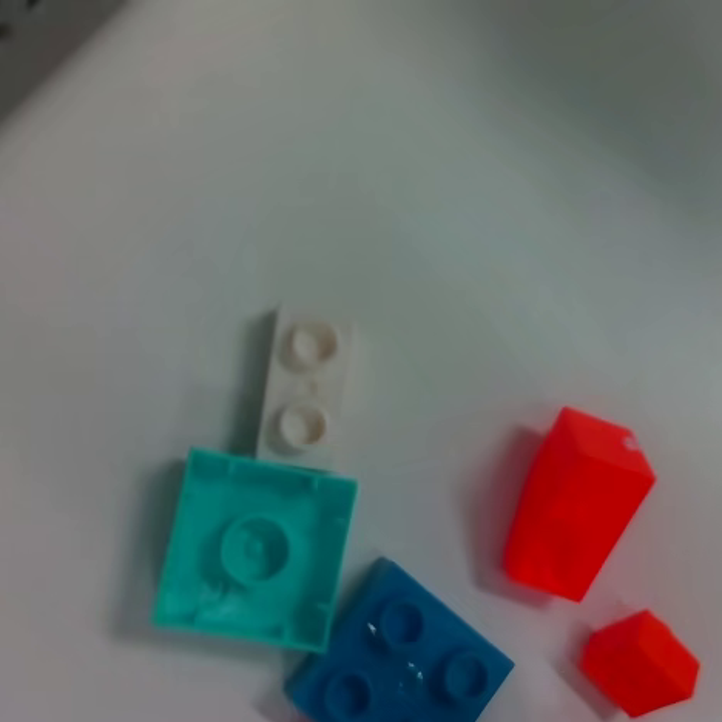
### What's the as-the-crow-flies distance from the blue block at (x=408, y=671) to the white block at (x=310, y=346)?
~2.5 inches

### Does the red sloped block at (x=588, y=482) have a width larger than 2 inches? Yes or no?
No

### I'm about to grab the white block at (x=310, y=346). How wide is it?
Probably around 0.6 inches.

### How far should the jaws open to grab the teal block at (x=259, y=528)?
1.2 inches wide.

### Need to know how long the red sloped block at (x=588, y=482) is before moving on.
Estimated 1.4 inches.

### Looking at this picture, how long is the white block at (x=310, y=346)?
Around 1.1 inches long.

### Can you estimate how far the red sloped block at (x=588, y=482) is from the teal block at (x=259, y=528)?
~2.4 inches

### What's the range from the camera to the blue block at (x=408, y=671)?
Roughly 6.9 inches.

